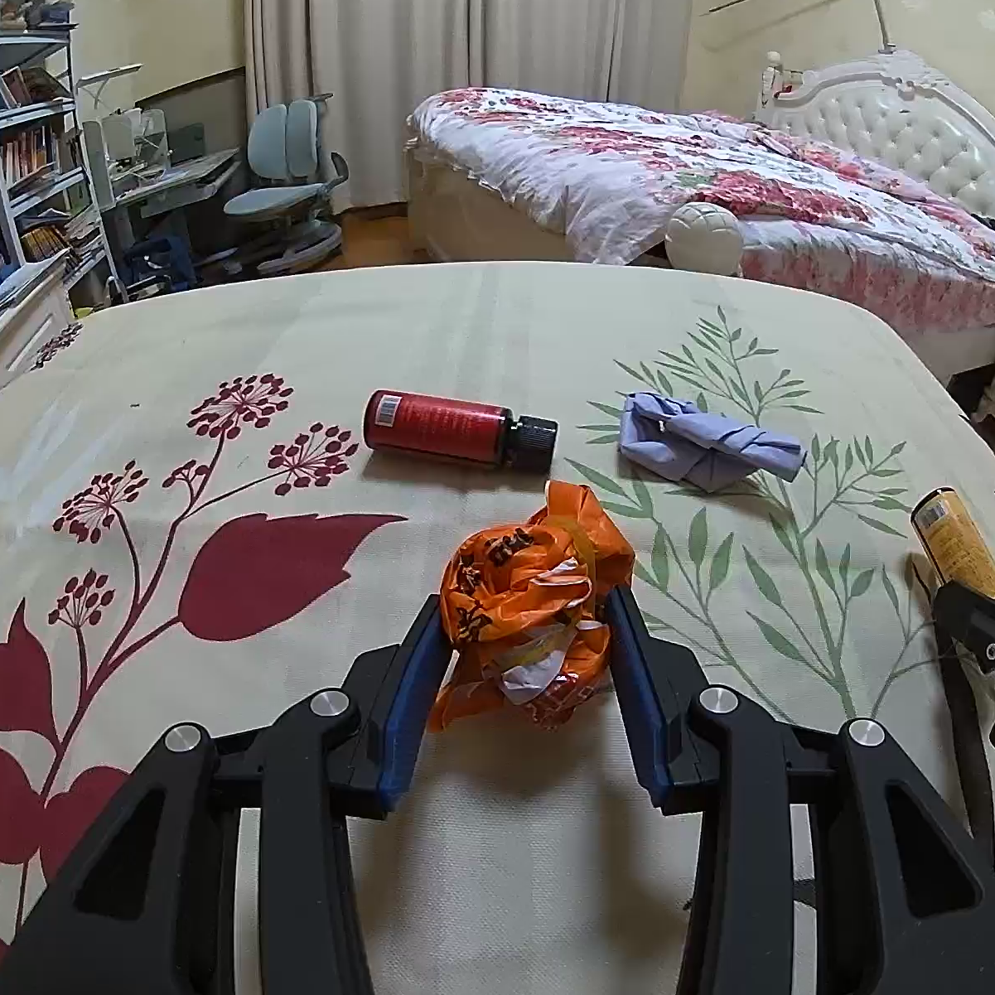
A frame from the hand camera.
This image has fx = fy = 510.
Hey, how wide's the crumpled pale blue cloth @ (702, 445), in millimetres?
29 mm
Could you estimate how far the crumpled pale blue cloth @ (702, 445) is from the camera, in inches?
7.1 in
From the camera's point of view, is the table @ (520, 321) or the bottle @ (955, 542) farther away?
the table
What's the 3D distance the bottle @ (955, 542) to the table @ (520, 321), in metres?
0.240 m
